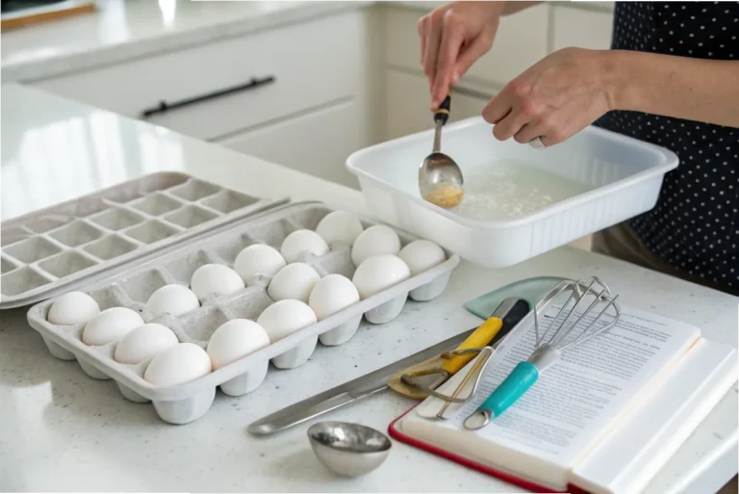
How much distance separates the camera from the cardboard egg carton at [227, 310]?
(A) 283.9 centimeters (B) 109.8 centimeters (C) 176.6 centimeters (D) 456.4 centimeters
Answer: (B) 109.8 centimeters
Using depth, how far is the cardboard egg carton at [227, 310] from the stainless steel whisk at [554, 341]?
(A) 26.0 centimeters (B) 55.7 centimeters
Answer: (A) 26.0 centimeters
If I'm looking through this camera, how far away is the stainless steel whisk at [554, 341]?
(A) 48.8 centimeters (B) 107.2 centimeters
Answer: (B) 107.2 centimeters
